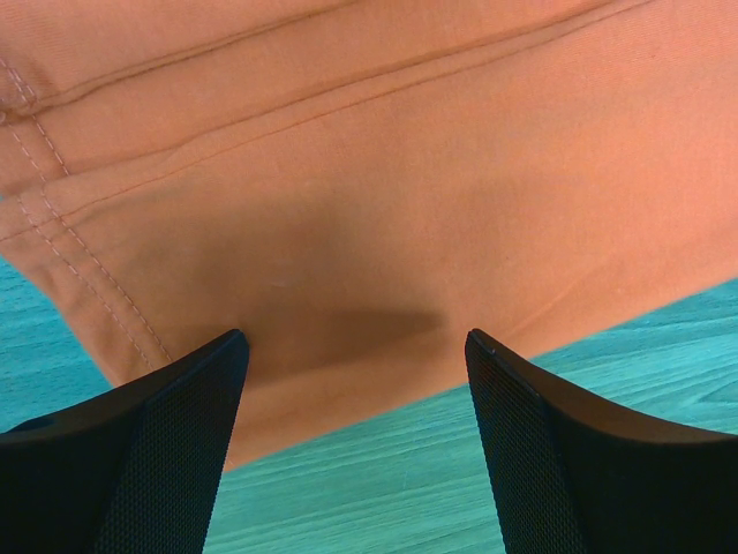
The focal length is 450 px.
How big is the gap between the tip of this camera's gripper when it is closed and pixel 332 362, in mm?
20

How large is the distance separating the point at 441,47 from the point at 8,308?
0.150 metres

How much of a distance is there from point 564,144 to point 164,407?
139 mm

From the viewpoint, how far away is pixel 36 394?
14.9 cm

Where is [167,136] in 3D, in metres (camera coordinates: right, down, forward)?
(-0.057, -0.041, 0.124)

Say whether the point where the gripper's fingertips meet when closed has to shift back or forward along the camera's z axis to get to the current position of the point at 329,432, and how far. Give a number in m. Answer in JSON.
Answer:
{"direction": "forward", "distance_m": 0.027}

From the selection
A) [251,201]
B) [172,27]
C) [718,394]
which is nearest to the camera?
[172,27]

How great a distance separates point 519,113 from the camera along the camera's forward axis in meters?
0.140

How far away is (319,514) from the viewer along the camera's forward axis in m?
0.197

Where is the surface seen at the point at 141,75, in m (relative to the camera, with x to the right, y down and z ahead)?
(-0.060, -0.054, 0.117)

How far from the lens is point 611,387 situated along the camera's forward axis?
20.0cm

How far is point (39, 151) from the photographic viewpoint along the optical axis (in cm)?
12.0

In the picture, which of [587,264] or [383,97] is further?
[587,264]

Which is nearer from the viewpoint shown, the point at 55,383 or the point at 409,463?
the point at 55,383

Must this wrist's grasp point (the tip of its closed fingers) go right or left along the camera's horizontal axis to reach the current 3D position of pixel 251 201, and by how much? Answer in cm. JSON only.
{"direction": "left", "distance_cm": 3.0}

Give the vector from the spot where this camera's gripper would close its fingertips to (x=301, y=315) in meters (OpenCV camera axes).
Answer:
(-0.018, -0.005, 0.003)

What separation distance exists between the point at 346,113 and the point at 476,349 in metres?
0.079

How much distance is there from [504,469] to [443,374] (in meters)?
0.070

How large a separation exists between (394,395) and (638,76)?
0.137m

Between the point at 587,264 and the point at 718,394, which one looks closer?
the point at 587,264

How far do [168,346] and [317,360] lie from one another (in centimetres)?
5.0

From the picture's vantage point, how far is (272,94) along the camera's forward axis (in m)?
0.125

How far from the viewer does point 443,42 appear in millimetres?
128

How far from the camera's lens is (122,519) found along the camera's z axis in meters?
0.076

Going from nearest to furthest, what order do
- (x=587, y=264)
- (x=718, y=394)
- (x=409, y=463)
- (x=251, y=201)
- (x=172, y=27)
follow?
(x=172, y=27), (x=251, y=201), (x=587, y=264), (x=409, y=463), (x=718, y=394)

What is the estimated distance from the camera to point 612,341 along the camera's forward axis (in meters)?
0.188

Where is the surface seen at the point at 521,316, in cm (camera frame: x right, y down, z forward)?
(5.7, 1.3, 17.1)
